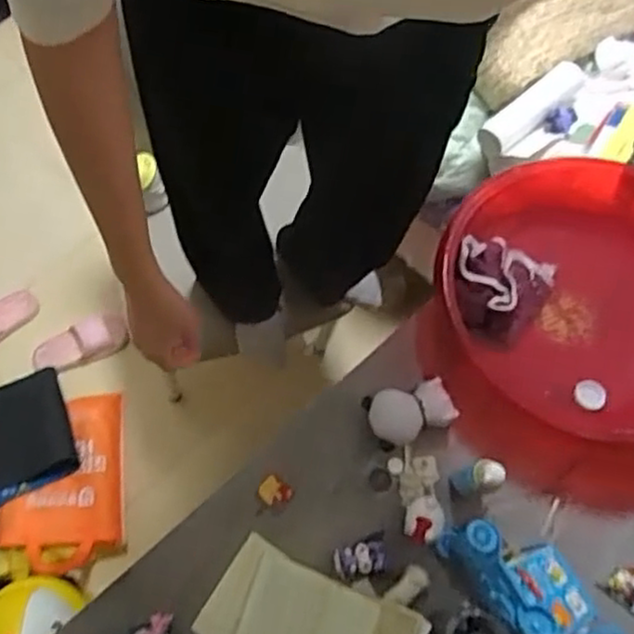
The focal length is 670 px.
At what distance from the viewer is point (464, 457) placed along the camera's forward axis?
2.895 ft

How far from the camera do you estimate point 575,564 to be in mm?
840

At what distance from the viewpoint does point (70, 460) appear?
144.8cm

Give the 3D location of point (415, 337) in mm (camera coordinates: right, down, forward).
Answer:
(116, 23, 913)

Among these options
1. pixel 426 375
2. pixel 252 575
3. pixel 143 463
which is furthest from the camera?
pixel 143 463

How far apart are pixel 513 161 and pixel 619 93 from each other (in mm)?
201

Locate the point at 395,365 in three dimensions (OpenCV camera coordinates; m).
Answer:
(0.089, 0.059, 0.897)

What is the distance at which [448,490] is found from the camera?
85.6 cm

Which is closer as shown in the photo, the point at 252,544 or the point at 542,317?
the point at 252,544

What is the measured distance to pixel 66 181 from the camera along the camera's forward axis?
1717mm

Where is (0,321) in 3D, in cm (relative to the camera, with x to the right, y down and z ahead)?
(-81.7, 1.6, 159.1)

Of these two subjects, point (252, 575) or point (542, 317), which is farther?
point (542, 317)

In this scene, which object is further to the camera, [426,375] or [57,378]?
[57,378]

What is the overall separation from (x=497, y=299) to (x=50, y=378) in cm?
109.7

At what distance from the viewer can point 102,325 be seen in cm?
158.7

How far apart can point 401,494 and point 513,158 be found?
1.959 ft

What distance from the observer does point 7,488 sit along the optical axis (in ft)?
4.51

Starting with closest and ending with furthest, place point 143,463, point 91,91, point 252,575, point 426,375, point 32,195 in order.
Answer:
1. point 91,91
2. point 252,575
3. point 426,375
4. point 143,463
5. point 32,195

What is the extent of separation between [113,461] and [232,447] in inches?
10.76

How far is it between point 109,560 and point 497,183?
109.2cm

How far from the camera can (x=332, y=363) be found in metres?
1.64

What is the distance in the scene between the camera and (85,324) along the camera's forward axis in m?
1.59

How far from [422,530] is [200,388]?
894 mm
